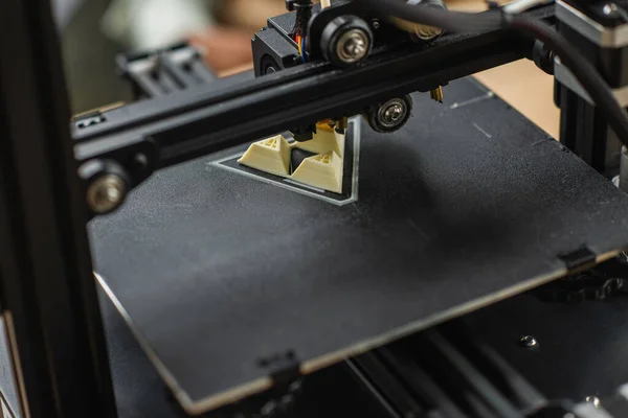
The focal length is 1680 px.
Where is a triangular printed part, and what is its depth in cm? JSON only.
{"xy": [269, 156], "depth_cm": 91.4}
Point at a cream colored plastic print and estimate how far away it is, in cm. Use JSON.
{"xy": [310, 166], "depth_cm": 90.2}
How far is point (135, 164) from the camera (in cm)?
79.5
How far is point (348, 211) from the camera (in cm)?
88.2
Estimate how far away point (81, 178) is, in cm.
77.9
